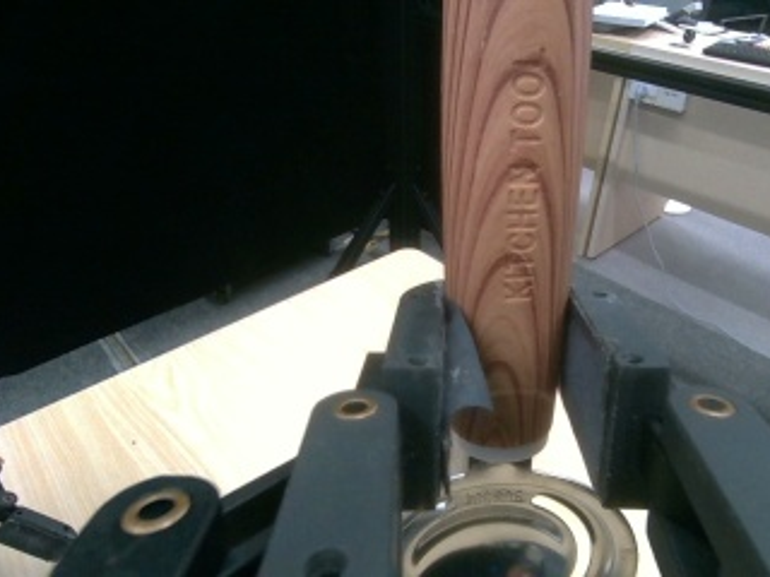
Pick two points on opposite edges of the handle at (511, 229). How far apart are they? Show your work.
Real span ≈ 2.3 cm
Edges: (443, 227), (573, 231)
Span in the image = √((573 − 443)² + (231 − 227)²) = 130 px
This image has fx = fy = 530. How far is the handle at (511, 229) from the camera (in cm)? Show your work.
Distance = focal length × real span ÷ span in the image = 530 × 2.3 ÷ 130 = 9.4 cm
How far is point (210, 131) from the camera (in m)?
1.221
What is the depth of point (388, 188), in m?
1.559
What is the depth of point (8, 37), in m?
0.920
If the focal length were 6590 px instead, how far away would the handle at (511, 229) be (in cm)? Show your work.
Distance = focal length × real span ÷ span in the image = 6590 × 2.3 ÷ 130 = 116.6 cm
